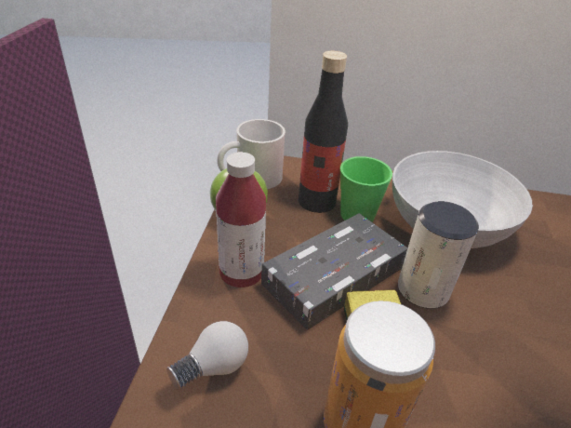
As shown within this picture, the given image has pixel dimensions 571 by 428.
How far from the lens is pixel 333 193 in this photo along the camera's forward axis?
690mm

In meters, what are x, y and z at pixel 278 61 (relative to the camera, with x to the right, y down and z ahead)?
(-0.015, -0.338, 1.027)

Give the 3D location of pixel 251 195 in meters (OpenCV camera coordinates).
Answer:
(-0.037, -0.020, 0.503)

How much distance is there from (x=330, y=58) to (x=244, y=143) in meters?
0.19

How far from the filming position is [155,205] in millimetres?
2014

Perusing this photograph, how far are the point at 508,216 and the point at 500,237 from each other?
8.8cm

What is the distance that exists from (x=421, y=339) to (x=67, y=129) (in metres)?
0.74

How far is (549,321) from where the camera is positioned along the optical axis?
1.843 ft

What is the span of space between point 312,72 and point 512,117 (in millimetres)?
452

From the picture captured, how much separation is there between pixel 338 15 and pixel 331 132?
44.6 cm

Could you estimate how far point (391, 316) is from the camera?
0.37 meters

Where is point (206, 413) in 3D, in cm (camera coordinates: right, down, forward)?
(-7.7, 19.5, 44.9)

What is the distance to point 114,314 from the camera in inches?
45.08

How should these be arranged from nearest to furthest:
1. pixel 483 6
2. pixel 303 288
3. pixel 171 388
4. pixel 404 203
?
1. pixel 171 388
2. pixel 303 288
3. pixel 404 203
4. pixel 483 6

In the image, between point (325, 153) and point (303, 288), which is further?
point (325, 153)

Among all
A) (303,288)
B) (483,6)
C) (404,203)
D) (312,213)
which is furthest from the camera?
(483,6)

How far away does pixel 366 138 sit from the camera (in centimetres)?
110.5

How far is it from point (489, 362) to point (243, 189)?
33.4 cm

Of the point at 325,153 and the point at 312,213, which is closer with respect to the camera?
the point at 325,153

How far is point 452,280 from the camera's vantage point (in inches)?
21.13

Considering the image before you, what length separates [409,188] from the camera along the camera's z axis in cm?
72.0

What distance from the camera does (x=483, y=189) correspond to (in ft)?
2.35
